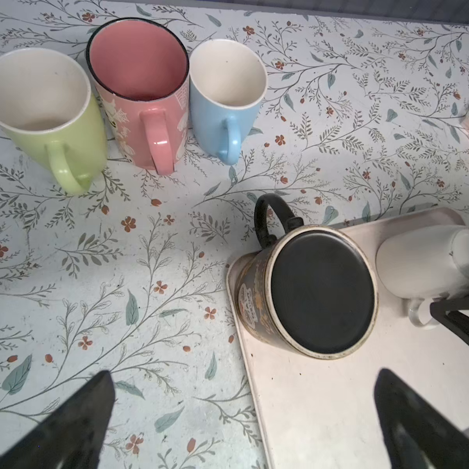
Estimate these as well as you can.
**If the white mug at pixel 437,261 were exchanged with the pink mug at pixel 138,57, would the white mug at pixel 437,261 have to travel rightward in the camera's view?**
no

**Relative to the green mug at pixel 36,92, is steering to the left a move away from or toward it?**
toward

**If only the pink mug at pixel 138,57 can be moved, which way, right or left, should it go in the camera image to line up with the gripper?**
right

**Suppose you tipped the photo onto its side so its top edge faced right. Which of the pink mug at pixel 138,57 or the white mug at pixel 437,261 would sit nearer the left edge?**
the white mug

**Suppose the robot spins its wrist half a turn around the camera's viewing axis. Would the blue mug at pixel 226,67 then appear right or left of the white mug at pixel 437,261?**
right

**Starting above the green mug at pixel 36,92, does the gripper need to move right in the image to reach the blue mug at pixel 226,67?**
yes

